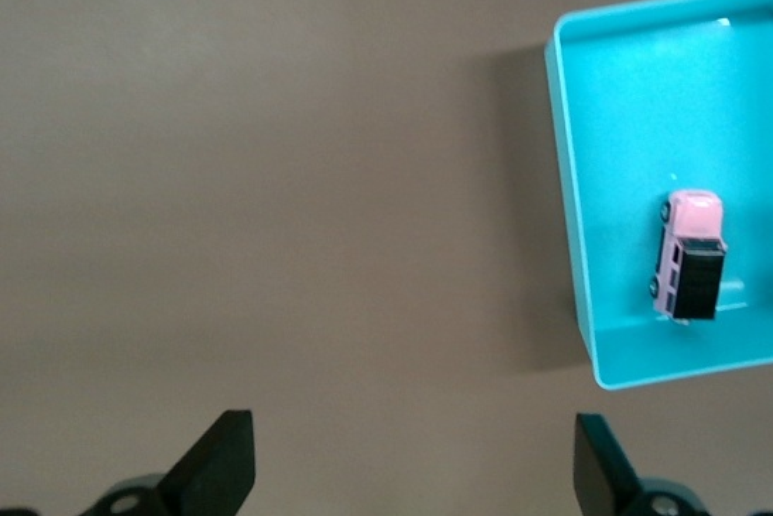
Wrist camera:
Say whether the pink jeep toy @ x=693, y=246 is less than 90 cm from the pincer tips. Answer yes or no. yes
